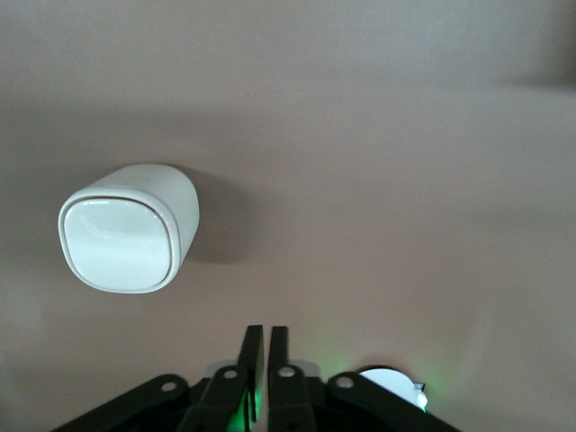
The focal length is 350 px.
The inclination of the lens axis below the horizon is 66°.
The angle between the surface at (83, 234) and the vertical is 86°.
